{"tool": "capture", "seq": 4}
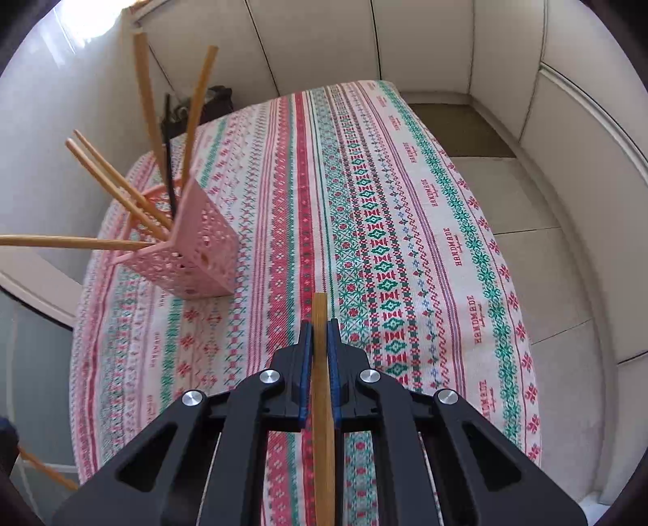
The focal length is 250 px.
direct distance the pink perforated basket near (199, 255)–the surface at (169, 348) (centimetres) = 11.9
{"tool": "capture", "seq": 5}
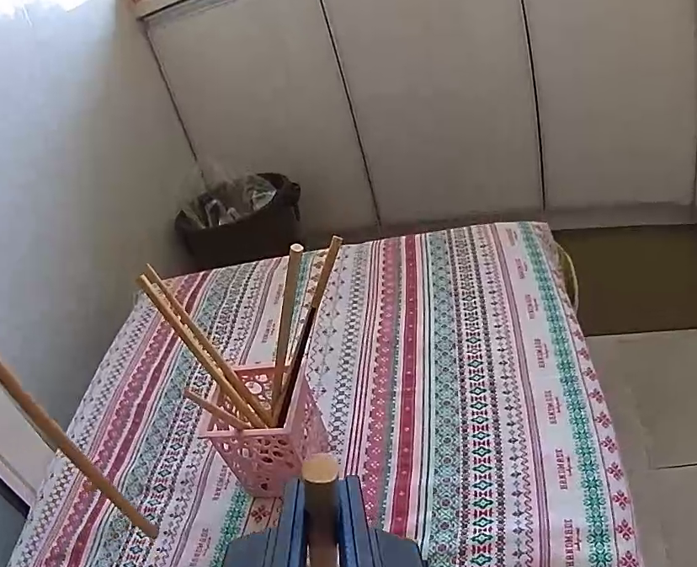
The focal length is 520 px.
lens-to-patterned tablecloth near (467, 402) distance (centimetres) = 47.1
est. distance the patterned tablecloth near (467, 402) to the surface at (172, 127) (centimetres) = 95.1
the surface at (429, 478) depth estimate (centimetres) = 41.0
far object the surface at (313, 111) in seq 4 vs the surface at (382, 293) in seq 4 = surface at (313, 111) in seq 4
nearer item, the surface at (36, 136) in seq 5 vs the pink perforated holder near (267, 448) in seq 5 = pink perforated holder near (267, 448) in seq 5
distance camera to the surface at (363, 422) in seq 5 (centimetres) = 47.9
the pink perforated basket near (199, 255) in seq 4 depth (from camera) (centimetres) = 17.8
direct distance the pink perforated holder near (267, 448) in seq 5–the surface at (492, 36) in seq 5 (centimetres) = 93.1
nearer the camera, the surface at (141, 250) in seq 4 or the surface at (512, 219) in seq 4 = surface at (141, 250) in seq 4
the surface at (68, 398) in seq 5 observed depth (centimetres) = 70.7
